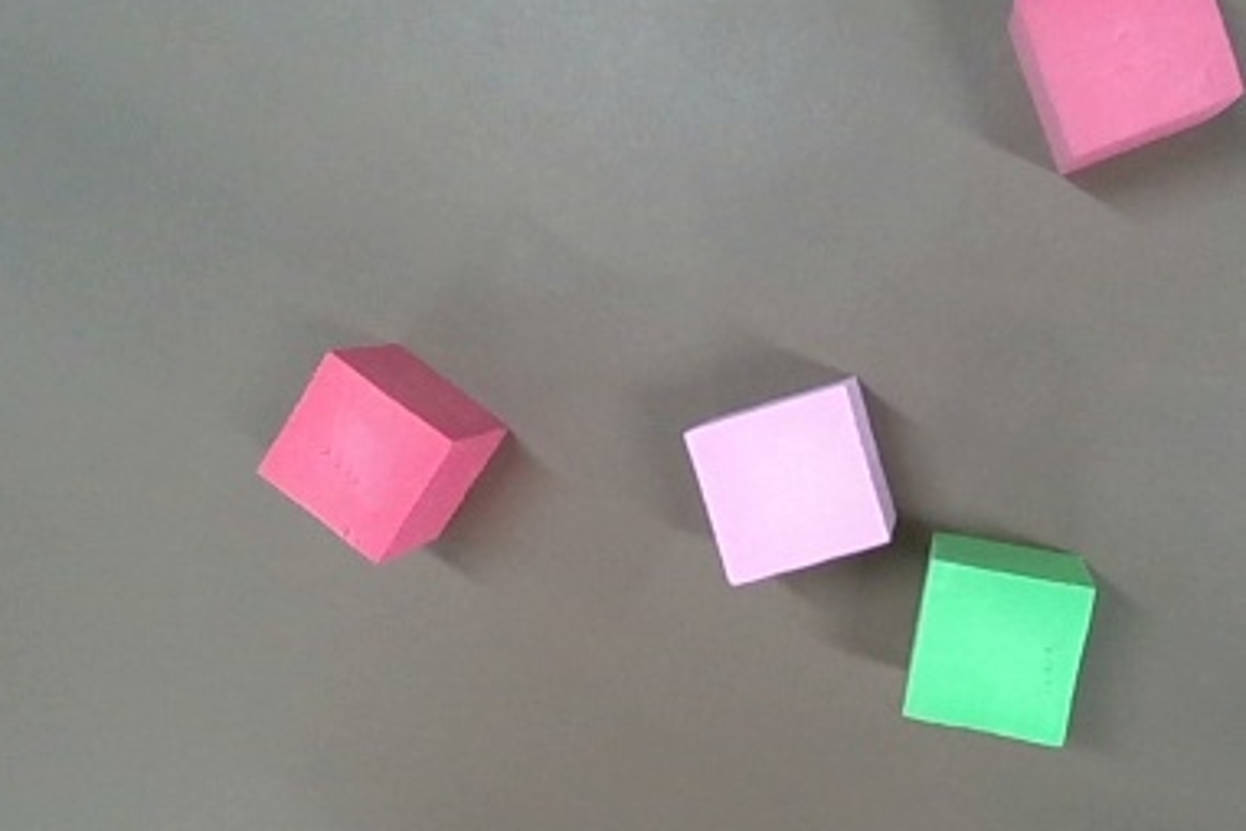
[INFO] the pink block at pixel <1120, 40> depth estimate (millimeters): 423
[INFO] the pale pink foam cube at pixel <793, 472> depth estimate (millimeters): 464
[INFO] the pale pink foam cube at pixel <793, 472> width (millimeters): 66
